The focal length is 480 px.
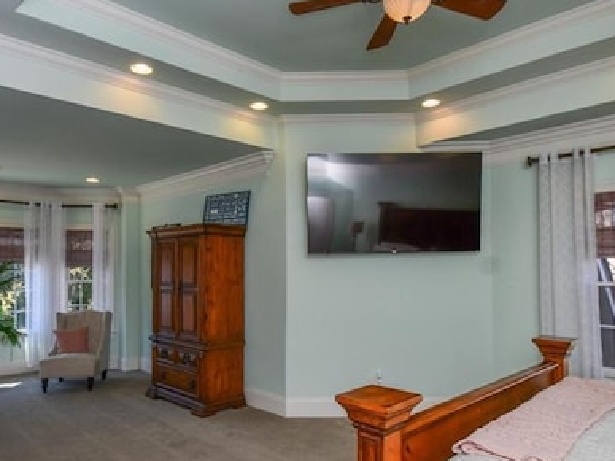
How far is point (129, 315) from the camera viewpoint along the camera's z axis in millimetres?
6625

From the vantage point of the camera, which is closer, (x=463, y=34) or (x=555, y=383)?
(x=555, y=383)

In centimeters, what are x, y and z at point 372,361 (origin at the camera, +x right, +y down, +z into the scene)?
(59, 118, 425)

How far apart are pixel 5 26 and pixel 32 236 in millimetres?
4494

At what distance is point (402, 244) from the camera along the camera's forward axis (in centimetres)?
404

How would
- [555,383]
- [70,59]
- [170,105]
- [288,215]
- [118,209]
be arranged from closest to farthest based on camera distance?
1. [555,383]
2. [70,59]
3. [170,105]
4. [288,215]
5. [118,209]

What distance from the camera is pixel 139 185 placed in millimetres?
6448

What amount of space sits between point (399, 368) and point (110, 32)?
3.40 metres

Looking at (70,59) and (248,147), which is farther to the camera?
(248,147)

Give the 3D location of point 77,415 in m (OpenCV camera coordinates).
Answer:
(-2.19, 1.76, 4.50)

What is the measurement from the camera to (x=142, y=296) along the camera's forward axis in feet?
21.9

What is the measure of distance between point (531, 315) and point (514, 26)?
225cm

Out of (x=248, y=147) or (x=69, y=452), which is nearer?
(x=69, y=452)

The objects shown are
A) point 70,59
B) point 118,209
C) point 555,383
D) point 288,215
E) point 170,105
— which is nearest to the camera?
point 555,383

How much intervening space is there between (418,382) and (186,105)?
3067mm

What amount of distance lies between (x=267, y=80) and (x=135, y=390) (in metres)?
3.80

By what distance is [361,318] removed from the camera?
4.28 m

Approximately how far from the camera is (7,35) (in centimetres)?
285

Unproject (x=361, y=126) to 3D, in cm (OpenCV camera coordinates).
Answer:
(49, -93, 431)

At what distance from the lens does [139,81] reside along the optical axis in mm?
3481

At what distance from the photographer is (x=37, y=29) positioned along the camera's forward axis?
2769 millimetres

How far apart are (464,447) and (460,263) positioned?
2.71 metres

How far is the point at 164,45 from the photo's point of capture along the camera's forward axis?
318 centimetres
